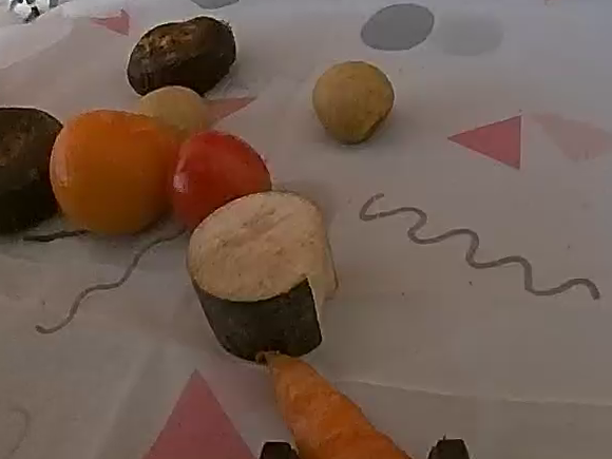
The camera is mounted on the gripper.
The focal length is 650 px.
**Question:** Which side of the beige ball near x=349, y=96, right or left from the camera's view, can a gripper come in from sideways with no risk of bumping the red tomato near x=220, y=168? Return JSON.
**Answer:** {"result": "right"}

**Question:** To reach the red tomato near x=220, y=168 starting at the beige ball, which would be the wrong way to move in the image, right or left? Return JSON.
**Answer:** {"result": "right"}

